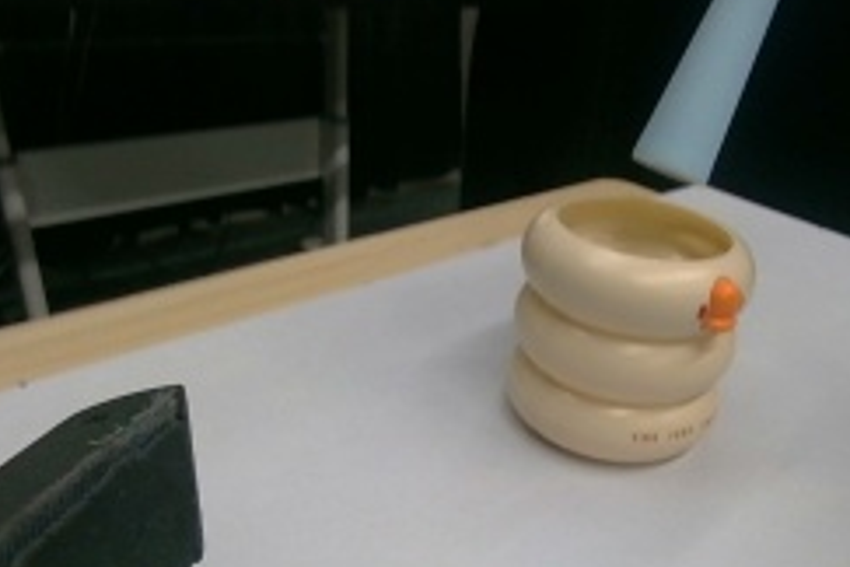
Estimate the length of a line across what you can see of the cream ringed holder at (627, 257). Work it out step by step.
True span ~ 8.1 cm
Edge pixels: (530, 231), (712, 292)
Apparent span = sqrt((712 - 530)**2 + (292 - 231)**2) = 192 px
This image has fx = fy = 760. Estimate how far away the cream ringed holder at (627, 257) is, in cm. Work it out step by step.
Depth = focal length * true span / apparent span = 760 * 8.1 / 192 = 32.1 cm
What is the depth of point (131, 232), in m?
1.956
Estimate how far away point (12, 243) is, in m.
1.426
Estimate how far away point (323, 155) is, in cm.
192.0
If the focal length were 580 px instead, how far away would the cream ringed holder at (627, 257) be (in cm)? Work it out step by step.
Depth = focal length * true span / apparent span = 580 * 8.1 / 192 = 24.5 cm
